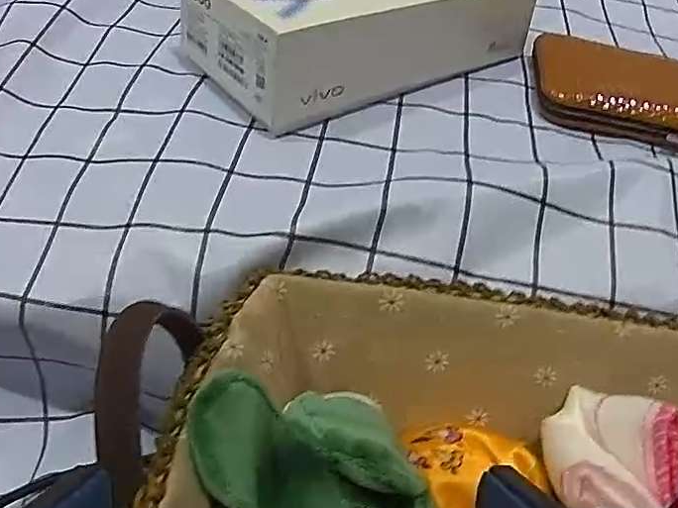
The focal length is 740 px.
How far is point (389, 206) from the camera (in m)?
0.29
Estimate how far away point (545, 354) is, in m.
0.28
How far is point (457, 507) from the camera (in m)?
0.24
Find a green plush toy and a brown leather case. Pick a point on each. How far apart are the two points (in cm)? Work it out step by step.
Green plush toy: pixel (312, 472), depth ≈ 20.3 cm
Brown leather case: pixel (658, 97), depth ≈ 35.0 cm
Gap across the image ≈ 24.6 cm
Depth gap = 35.0 - 20.3 = 14.7 cm
Straight-line distance = √(gap across the image² + depth gap²) = √(24.6² + 14.7²) = 28.7 cm
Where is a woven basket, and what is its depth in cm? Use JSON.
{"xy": [479, 325], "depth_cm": 28.0}
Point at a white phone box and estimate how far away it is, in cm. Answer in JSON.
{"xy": [350, 22], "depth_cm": 31.1}
